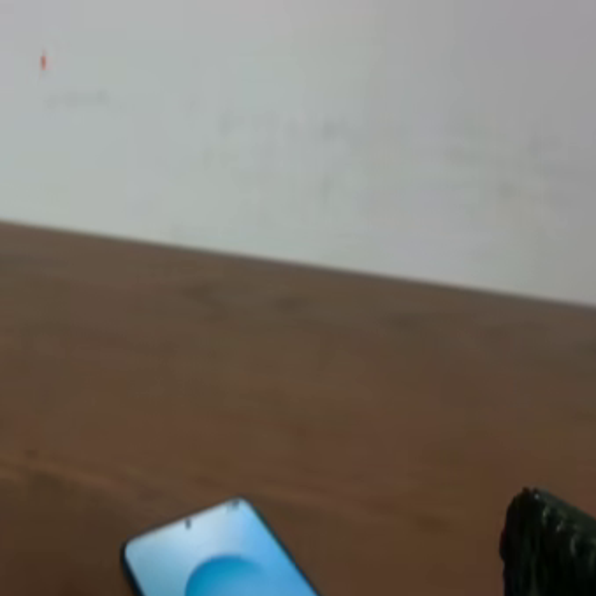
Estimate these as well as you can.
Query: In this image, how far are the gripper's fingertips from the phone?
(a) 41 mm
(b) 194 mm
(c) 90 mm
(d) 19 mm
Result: (b)
